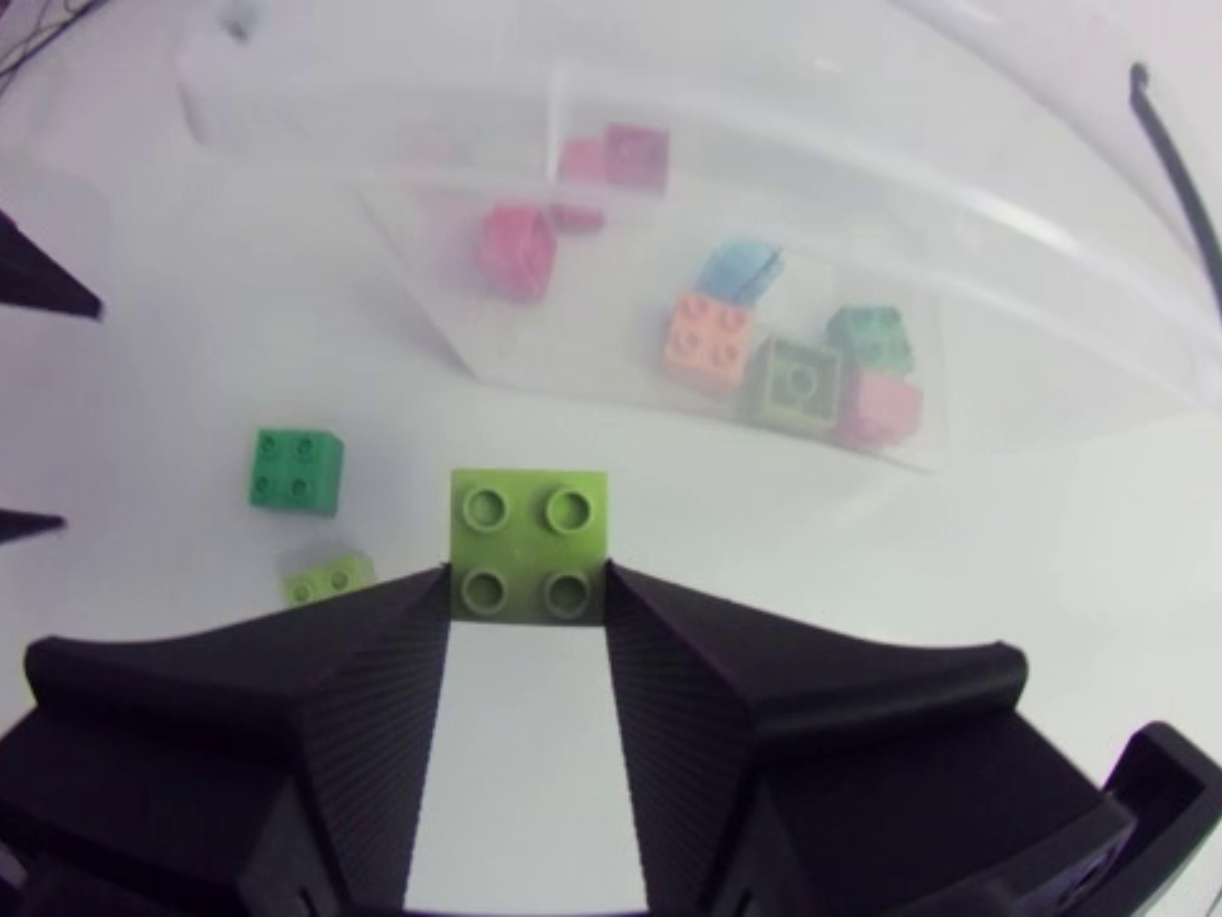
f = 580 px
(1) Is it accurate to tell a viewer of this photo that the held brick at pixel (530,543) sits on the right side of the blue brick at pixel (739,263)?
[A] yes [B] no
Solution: [B] no
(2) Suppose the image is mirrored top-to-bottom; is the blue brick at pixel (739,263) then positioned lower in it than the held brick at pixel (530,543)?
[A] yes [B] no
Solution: [A] yes
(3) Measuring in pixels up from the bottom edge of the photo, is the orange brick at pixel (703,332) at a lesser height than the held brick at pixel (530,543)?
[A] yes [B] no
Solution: [B] no
